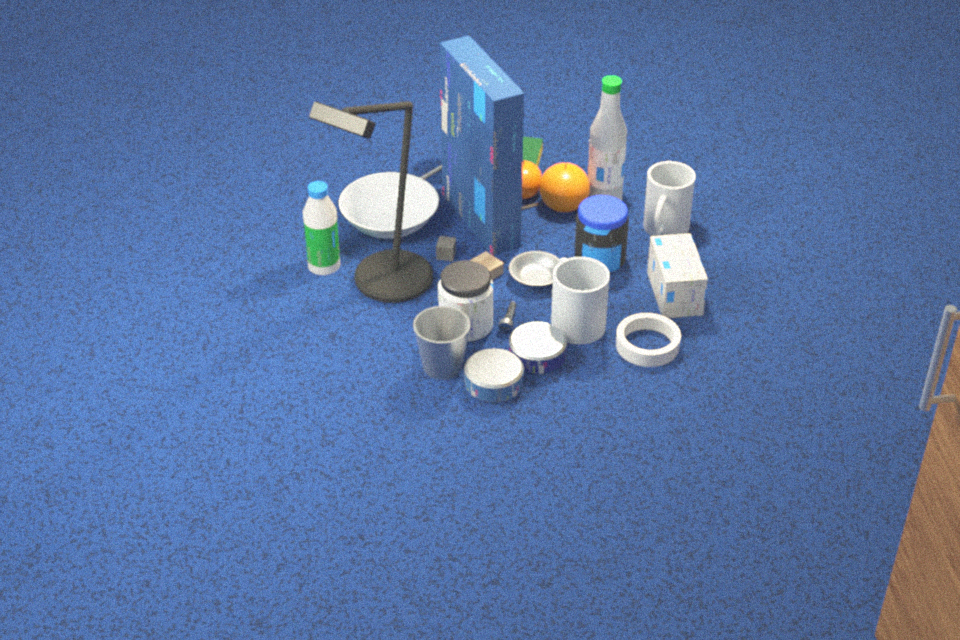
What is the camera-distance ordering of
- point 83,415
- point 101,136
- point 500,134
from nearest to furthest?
point 83,415
point 500,134
point 101,136

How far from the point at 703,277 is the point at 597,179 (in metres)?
0.31

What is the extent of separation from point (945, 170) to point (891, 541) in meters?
0.89

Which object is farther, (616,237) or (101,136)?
(101,136)

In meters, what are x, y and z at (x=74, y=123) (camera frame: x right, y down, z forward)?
(-0.736, -0.357, 2.706)

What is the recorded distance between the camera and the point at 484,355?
2171 mm

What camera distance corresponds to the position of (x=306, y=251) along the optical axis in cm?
241.6

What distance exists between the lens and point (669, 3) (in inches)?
120.01

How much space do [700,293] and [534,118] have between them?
60.8cm

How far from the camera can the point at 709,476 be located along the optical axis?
2.03 m

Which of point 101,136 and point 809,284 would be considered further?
point 101,136

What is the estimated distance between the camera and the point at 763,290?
2340mm

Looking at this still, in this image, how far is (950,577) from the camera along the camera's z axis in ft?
5.18

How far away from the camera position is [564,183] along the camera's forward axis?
244.6 centimetres

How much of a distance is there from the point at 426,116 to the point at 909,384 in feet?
3.35

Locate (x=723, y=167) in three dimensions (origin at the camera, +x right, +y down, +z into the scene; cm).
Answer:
(42.5, -26.6, 259.9)

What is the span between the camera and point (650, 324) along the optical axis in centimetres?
226.2
